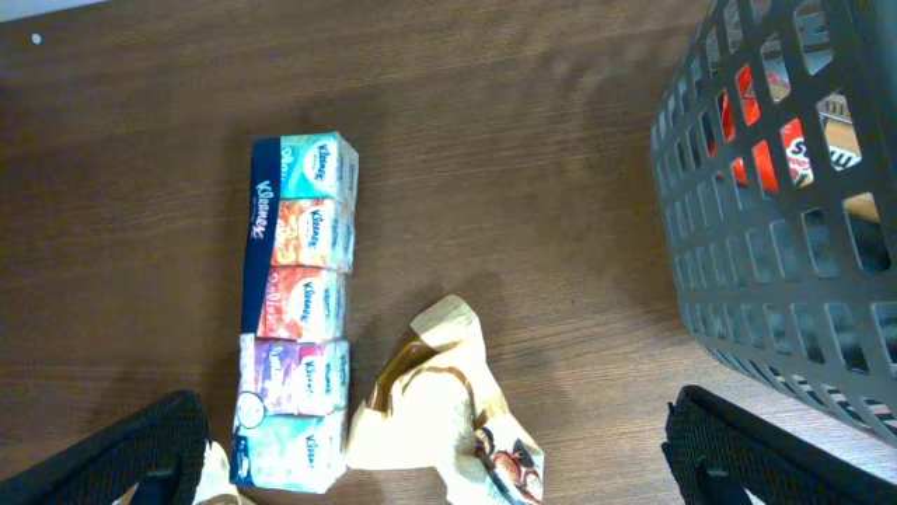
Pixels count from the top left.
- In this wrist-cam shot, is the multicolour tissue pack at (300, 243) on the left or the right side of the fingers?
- Left
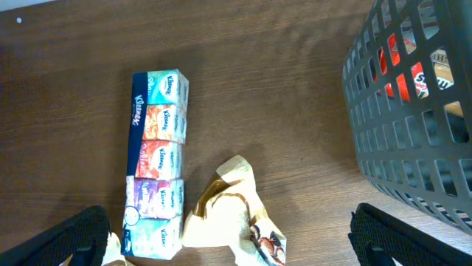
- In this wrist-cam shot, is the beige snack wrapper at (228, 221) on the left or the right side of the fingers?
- Left
